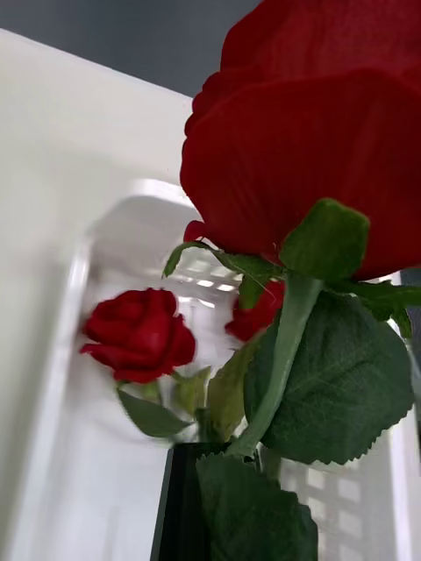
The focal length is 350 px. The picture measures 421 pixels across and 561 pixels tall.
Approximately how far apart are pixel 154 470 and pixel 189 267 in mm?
183

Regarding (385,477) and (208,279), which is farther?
(208,279)

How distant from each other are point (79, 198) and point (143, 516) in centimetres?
29.2

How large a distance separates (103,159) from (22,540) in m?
0.329

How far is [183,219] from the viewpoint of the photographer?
0.263 metres

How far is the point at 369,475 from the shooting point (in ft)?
0.913

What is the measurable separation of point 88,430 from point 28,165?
0.823ft

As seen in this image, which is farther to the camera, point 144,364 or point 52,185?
point 52,185

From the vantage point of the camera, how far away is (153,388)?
303mm

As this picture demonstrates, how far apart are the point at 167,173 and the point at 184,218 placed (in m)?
0.146

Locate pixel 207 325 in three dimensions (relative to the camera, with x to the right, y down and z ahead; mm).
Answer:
(1, 44, 346)

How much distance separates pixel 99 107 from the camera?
0.373 meters

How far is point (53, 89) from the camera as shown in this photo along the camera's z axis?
35.7cm

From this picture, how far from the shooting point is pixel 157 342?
0.844 feet

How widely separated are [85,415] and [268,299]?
18.6cm

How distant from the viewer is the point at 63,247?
32.2 cm

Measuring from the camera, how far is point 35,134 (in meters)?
0.338

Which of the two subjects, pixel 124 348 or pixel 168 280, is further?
pixel 168 280

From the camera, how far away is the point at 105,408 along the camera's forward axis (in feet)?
0.963

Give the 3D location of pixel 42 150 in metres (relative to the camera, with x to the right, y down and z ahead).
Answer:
(-0.161, -0.130, 0.337)

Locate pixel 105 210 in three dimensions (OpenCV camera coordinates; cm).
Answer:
(-7.5, -5.3, 25.9)
